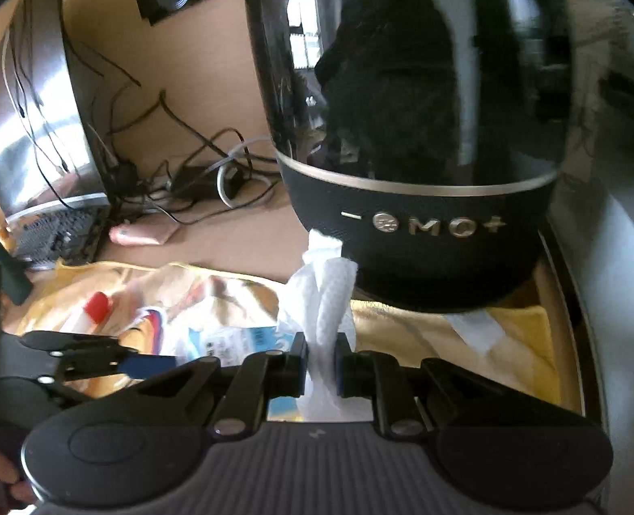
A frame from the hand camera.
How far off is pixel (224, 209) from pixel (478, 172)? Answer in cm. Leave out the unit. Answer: 35.0
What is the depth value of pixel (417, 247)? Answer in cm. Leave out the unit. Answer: 14.4
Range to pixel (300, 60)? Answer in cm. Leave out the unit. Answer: 12.1
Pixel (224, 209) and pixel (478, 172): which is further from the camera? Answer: pixel (224, 209)
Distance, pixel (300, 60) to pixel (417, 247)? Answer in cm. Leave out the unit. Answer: 11.0
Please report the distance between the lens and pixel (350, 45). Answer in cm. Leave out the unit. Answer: 10.6
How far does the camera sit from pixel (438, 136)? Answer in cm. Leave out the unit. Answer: 11.1
